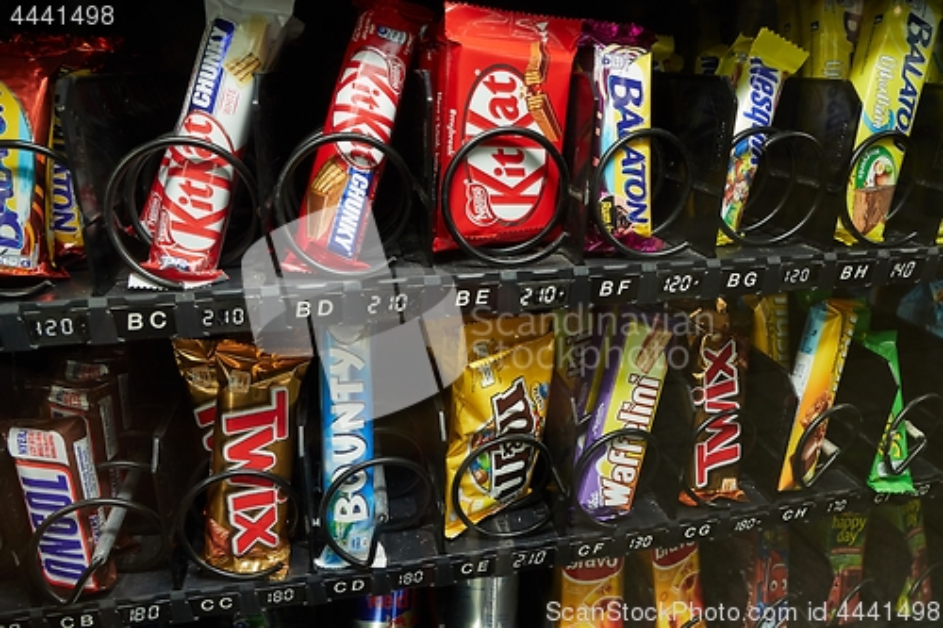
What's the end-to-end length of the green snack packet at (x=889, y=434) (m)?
0.118 metres
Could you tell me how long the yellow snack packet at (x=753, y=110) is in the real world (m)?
0.141 metres
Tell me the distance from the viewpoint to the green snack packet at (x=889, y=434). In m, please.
0.822 metres
